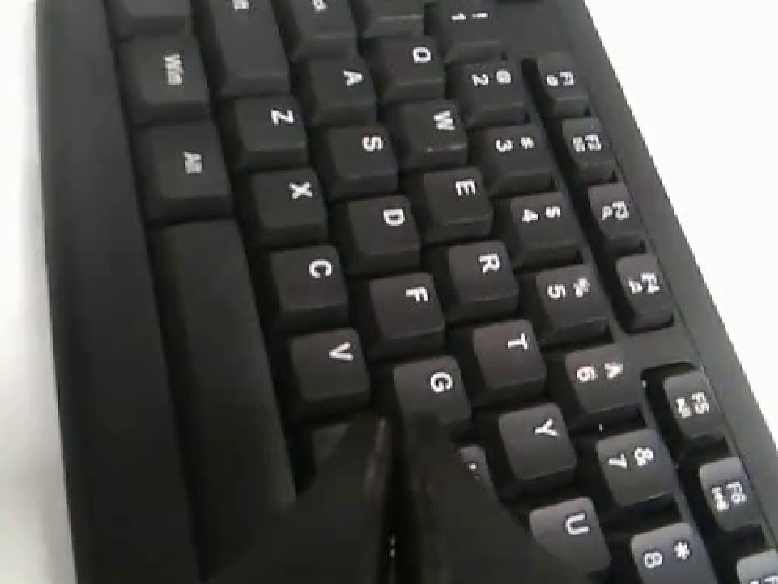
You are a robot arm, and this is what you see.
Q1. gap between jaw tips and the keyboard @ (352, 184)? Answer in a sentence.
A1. Measured at the fingertips, my distance to the keyboard @ (352, 184) is 7.9 centimeters.

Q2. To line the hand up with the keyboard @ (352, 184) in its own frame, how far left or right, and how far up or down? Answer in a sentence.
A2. Move the gripper 0.8 centimeters to the left and 3.6 centimeters up.

